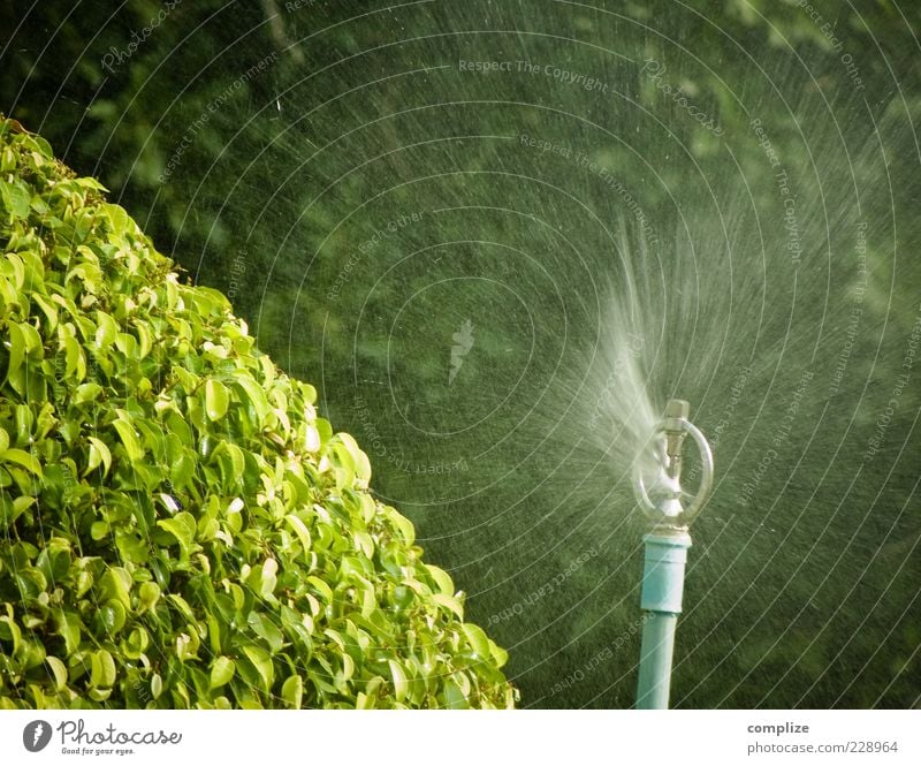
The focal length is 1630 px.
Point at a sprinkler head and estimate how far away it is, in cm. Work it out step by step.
Location: (670, 471)
Edges: (668, 529), (682, 399)
Span in pixels = √((682 - 668)² + (529 - 399)²) = 131 px
Real span ≈ 8.3 cm
Distance from the camera = focal length · real span / span in pixels = 1630 · 8.3 / 131 = 103.3 cm
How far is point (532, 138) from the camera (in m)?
1.085
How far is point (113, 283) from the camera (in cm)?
88.9
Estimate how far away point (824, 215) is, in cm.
114.1
